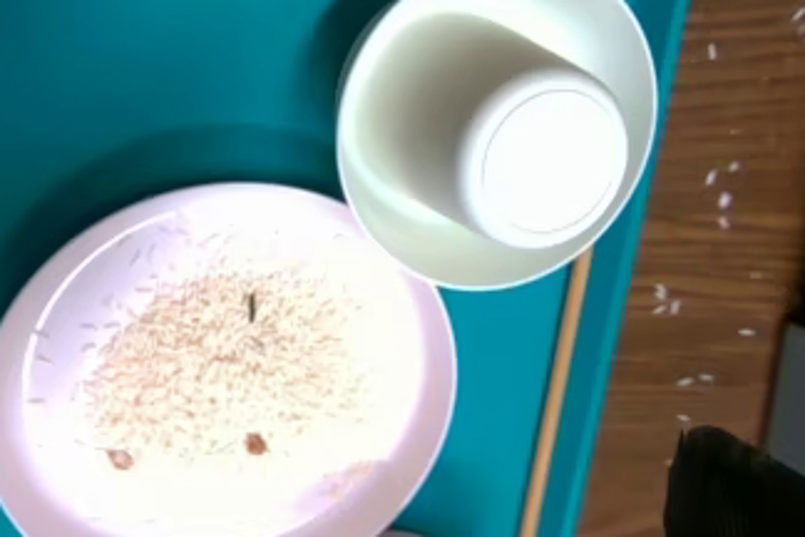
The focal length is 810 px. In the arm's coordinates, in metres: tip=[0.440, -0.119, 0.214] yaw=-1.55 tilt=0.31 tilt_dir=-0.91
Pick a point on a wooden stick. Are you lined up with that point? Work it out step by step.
Wooden stick: pixel (570, 307)
Spot straight below the gripper: (167, 107)
Offset right in the picture ≈ 0.172 m
Offset up in the picture ≈ -0.094 m
Picture right, in the arm's axes = (cos(yaw), sin(yaw)) = (cos(-1.55), sin(-1.55)) = (0.021, -1.000)
Picture up, in the arm's axes = (-sin(yaw), cos(yaw)) = (1.000, 0.021)
Move = offset right × picture right + offset up × picture up = 0.172 × (0.021, -1.000) + (-0.094) × (1.000, 0.021) = (-0.090, -0.174) m
Target = tip + move = (0.440, -0.119) + (-0.090, -0.174) = (0.350, -0.293) m
Length of the move = √((-0.090)² + (-0.174)²) = 0.196 m
Lined up (within 0.02 m)? 0.196 ≥ 0.02, so no
